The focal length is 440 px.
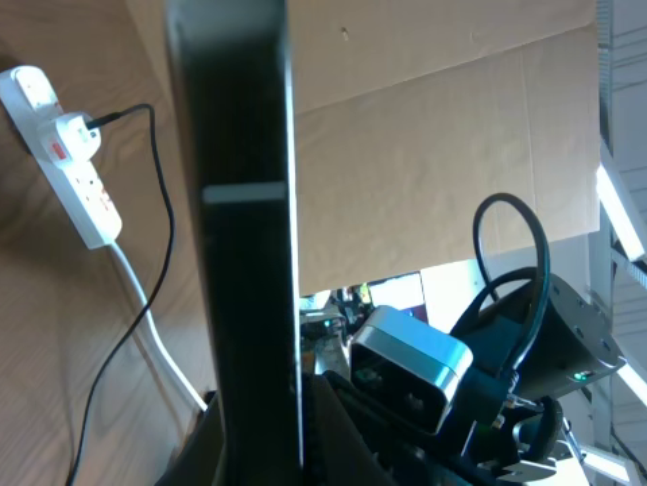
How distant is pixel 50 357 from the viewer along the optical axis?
40.1 centimetres

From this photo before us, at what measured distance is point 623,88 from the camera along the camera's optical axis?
9.914ft

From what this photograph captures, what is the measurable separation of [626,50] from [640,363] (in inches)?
99.43

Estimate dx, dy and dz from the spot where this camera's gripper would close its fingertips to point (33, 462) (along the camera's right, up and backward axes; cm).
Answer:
(-24.1, -15.5, -25.9)

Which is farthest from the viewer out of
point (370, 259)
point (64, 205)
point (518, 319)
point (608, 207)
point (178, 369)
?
point (608, 207)

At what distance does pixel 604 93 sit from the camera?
303.4cm

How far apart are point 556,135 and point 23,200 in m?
0.89

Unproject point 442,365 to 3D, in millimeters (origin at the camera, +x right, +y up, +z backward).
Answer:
(45, -47, -173)

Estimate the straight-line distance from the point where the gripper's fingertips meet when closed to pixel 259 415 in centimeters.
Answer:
3.6

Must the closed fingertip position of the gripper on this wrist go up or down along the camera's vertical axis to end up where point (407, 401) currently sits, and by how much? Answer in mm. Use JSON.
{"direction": "down", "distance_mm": 36}

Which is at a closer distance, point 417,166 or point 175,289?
point 175,289

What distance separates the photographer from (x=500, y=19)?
2.584 ft

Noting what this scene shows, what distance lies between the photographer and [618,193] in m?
3.05

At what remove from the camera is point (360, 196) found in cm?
91.9

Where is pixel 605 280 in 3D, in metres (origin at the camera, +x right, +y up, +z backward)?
(2.230, -0.294, -3.638)

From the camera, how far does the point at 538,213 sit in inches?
37.26

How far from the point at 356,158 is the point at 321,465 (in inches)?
33.33

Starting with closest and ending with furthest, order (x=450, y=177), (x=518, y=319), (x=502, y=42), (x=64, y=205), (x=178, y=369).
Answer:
(x=518, y=319) → (x=64, y=205) → (x=178, y=369) → (x=502, y=42) → (x=450, y=177)

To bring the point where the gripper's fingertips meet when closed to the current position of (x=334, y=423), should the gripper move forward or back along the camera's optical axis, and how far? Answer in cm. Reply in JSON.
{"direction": "back", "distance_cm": 2.2}

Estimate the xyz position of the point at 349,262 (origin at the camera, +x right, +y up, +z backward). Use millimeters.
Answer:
(56, -44, -990)

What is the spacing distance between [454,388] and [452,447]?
0.178 ft

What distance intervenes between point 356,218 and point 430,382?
776 mm

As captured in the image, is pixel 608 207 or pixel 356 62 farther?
pixel 608 207

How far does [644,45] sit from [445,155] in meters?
2.91

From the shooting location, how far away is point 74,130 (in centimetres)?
43.0

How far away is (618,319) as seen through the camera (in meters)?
3.72

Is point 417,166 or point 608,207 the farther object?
point 608,207
